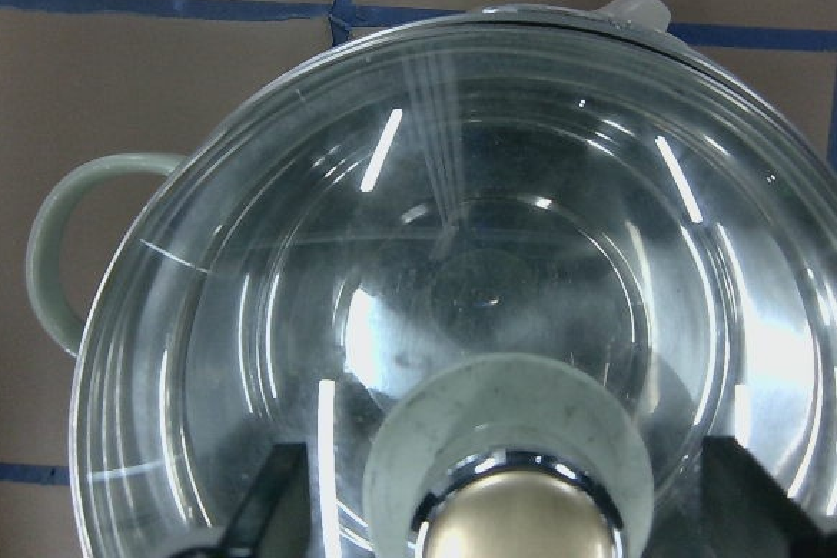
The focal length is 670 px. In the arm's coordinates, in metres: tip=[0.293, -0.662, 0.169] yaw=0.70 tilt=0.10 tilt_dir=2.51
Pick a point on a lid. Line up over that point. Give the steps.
Lid: at (434, 265)
Going straight down, the gripper lands at: (499, 454)
Gap right in the image: about -0.023 m
Gap up in the image: about 0.034 m
Image right, in the arm's axes = (cos(yaw), sin(yaw)) = (cos(0.70), sin(0.70)) = (0.765, 0.644)
Image up, in the arm's axes = (-sin(yaw), cos(yaw)) = (-0.644, 0.765)
Move = gap right * image right + gap up * image up = -0.023 * (0.765, 0.644) + 0.034 * (-0.644, 0.765) = (-0.039, 0.011) m
New position = tip + move = (0.293, -0.662) + (-0.039, 0.011) = (0.254, -0.651) m
Distance to move = sqrt((-0.039)^2 + 0.011^2) = 0.041 m
Lined up before moving (within 0.02 m)? 0.041 >= 0.02, so no
